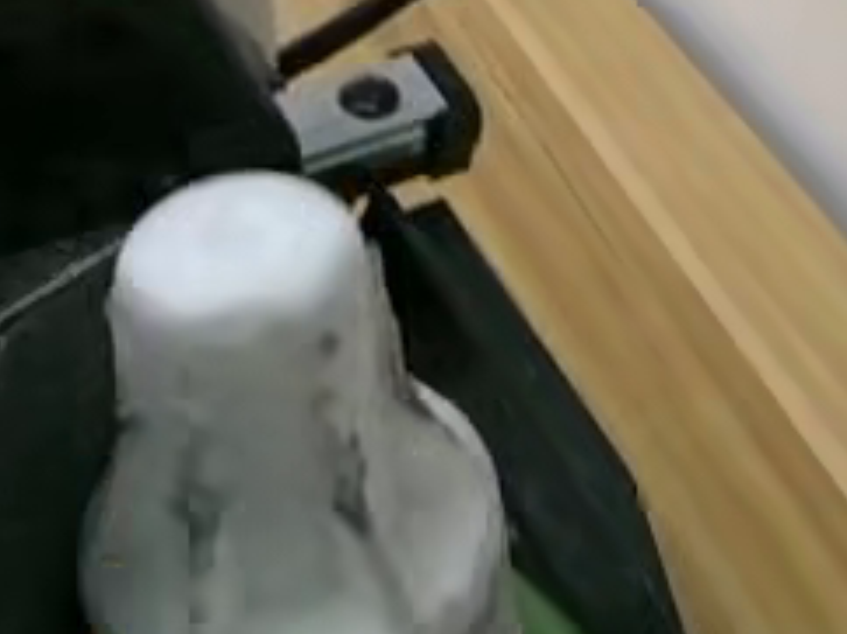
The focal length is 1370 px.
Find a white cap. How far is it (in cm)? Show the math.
Pixel: (295, 576)
Edge pixels: (84, 550), (497, 497)
Size in pixels = sqrt((497 - 84)^2 + (550 - 497)^2) = 416 px
Physical size: about 2.5 cm
Distance from the camera = focal length * physical size / size in pixels = 1370 * 2.5 / 416 = 8.2 cm
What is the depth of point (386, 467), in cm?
8.0
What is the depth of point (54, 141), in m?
0.119
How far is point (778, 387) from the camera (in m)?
0.365
